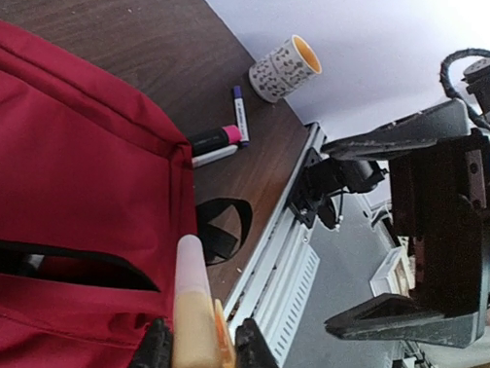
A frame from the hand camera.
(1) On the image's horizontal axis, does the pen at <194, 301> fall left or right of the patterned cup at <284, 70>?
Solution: left
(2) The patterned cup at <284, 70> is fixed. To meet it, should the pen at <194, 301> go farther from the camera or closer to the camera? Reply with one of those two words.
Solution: farther
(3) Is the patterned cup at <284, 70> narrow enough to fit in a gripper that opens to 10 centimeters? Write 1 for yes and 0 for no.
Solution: 1
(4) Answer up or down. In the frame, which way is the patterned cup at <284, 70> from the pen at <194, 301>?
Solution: up
